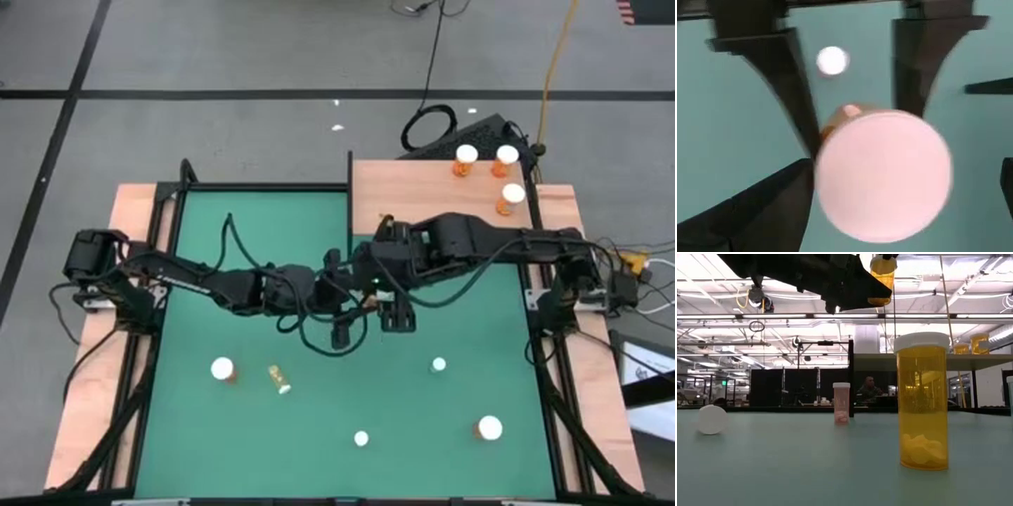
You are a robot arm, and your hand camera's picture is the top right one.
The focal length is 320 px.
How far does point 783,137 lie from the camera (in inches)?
14.10

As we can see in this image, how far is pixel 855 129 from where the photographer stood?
125 millimetres

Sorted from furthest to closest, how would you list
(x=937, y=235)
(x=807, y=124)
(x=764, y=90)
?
1. (x=937, y=235)
2. (x=764, y=90)
3. (x=807, y=124)

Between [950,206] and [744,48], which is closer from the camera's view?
[744,48]

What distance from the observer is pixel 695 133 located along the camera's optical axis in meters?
0.348

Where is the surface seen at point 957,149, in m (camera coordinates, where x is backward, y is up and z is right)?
(-0.383, -0.029, 0.138)

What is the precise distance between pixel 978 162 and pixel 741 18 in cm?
34.5

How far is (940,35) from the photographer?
12.8cm

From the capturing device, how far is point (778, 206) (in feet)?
0.262

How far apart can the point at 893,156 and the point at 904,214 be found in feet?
0.080

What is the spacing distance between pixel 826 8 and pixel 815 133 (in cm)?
24.7

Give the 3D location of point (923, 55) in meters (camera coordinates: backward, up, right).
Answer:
(-0.133, 0.030, 0.033)

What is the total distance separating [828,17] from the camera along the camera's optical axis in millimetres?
358

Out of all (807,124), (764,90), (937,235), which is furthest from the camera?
(937,235)

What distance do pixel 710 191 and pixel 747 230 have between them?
0.313m

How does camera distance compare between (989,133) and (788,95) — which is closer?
(788,95)

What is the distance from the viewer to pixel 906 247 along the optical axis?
380 mm

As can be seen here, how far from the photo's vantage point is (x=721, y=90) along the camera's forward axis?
349mm

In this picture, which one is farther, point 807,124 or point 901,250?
point 901,250

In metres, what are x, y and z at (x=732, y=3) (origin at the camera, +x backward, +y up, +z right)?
(-0.120, 0.045, -0.041)

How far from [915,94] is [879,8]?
0.250 m

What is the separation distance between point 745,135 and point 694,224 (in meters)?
0.298

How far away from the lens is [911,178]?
127mm
